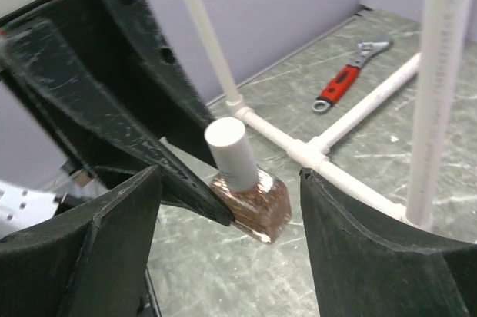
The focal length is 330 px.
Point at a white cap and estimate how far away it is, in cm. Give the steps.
Position in the image: (231, 150)
Edge pixels: (214, 160), (251, 148)
Apparent size = √((251 − 214)² + (160 − 148)²) = 39 px
Physical size ≈ 1.6 cm
Distance from the camera = focal length × physical size ÷ apparent size = 330 × 1.6 ÷ 39 = 13.5 cm
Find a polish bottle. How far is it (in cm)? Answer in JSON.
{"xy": [254, 193], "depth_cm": 14.6}
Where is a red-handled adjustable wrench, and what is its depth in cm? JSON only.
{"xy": [369, 48], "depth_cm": 68.4}
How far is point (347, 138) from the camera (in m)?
0.558
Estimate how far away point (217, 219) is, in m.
0.163
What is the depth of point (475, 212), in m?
0.416
